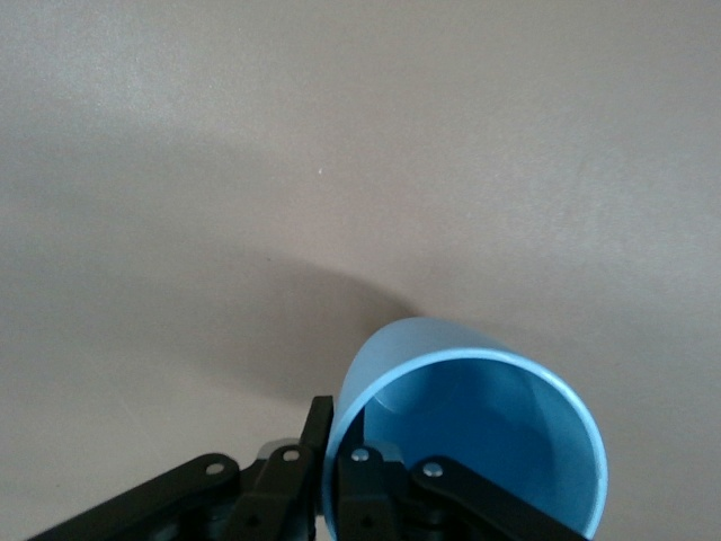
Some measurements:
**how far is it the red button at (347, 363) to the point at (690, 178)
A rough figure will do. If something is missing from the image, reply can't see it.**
can't see it

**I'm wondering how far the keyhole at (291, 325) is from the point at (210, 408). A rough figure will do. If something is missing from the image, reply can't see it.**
can't see it

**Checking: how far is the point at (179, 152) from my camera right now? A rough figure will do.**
21 cm

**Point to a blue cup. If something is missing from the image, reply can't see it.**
(473, 441)

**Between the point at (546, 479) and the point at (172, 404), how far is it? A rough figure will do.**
19 cm

